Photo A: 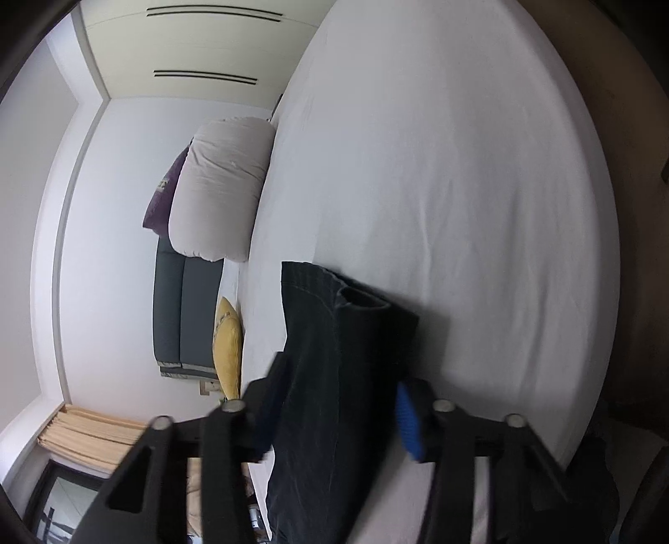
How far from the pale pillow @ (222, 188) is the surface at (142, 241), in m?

1.47 metres.

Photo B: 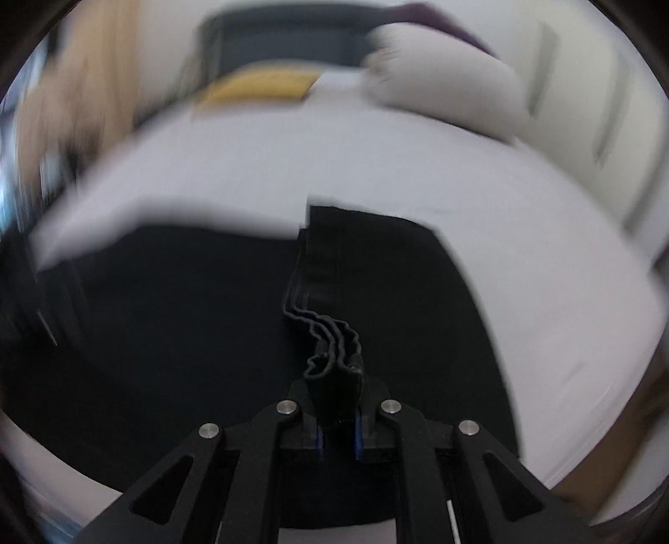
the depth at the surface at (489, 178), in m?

0.46 metres.

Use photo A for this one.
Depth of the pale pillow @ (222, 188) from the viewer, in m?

0.87 metres.

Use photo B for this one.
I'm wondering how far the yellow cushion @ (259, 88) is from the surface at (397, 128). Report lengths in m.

0.53 metres.

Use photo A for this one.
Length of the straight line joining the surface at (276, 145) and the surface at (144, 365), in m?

2.11 metres.

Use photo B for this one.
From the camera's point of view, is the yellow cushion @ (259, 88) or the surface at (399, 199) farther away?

The yellow cushion @ (259, 88).

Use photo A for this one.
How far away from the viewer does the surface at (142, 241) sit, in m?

1.72 metres.

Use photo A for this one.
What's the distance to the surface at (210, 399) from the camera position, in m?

2.03 metres.

